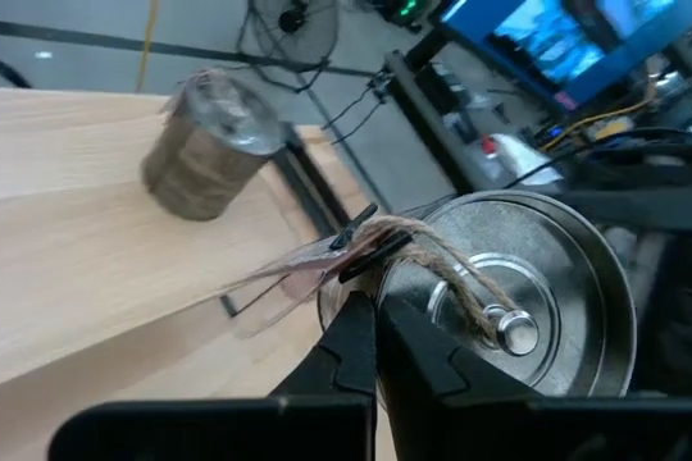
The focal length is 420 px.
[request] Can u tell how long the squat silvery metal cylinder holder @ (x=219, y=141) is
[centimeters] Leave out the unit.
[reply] 11.4
